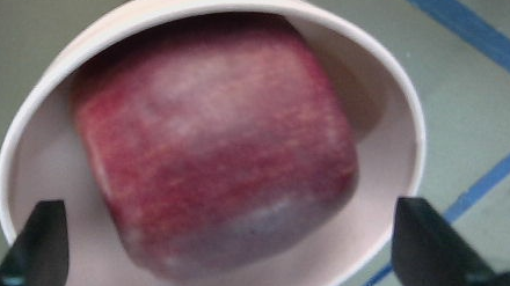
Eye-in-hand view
The in-plane displacement between the gripper axis and the bowl at (42, 165) amounts to 0.06 metres left and 0.01 metres up.
The arm brings its fingertips to the apple by translating the gripper 0.00 metres left, 0.03 metres up and 0.02 metres back.
The forward distance from the fingertips along the tool axis to the bowl at (42, 165) is 0.01 metres.
